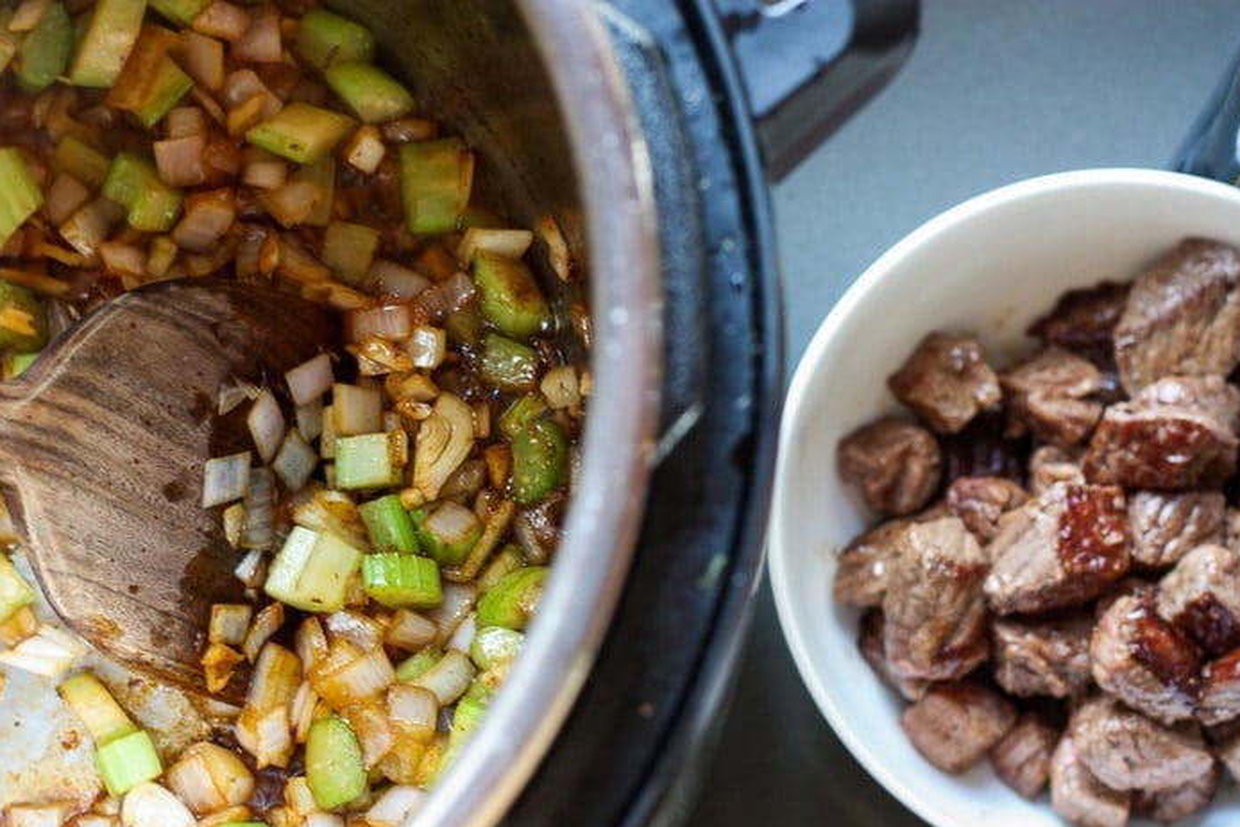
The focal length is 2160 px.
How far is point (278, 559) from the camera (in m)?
0.479
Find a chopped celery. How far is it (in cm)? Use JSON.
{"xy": [301, 131], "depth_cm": 47.9}
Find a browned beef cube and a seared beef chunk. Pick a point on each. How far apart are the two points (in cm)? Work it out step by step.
Browned beef cube: pixel (1169, 435), depth ≈ 46.4 cm
Seared beef chunk: pixel (936, 602), depth ≈ 46.7 cm
Offset across the image ≈ 6.1 cm
Depth offset = 46.7 − 46.4 = 0.3 cm
Straight-line distance = √(offset across the image² + depth offset²) = √(6.1² + 0.3²) = 6.1 cm
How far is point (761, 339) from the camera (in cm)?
37.0
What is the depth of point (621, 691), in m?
0.367
